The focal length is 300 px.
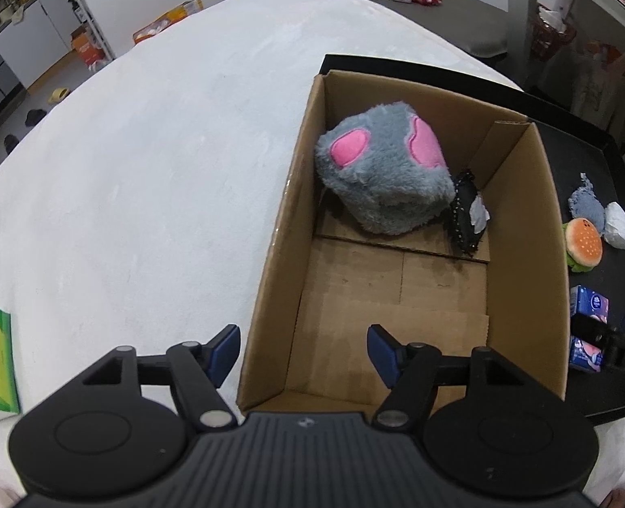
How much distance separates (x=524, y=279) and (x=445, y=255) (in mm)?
67

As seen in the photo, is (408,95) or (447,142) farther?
(447,142)

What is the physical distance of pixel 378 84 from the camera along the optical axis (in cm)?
16.3

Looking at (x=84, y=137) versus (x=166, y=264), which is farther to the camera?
(x=84, y=137)

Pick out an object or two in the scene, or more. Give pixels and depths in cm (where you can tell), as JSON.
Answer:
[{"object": "white cloth-covered table", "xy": [146, 171], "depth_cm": 27.3}, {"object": "blue tissue pack", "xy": [588, 312]}, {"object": "cardboard box", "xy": [523, 248], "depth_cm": 15.9}, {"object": "burger plush", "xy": [586, 246]}]

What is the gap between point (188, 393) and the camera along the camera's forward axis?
2.63 inches

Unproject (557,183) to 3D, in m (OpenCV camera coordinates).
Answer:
(0.264, -0.077, 0.238)

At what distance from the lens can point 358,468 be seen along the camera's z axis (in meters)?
0.04

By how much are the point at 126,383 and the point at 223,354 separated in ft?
0.16

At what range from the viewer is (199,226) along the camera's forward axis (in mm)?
240

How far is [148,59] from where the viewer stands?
0.38m

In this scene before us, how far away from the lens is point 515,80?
1.562 ft

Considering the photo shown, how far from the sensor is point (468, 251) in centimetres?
18.5

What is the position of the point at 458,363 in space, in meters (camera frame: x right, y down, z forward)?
(0.048, 0.036, 0.086)

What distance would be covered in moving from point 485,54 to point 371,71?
0.962 feet

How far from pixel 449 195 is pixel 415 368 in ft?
0.43

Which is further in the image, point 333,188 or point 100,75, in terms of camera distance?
point 100,75

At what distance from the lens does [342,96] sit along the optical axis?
0.18m
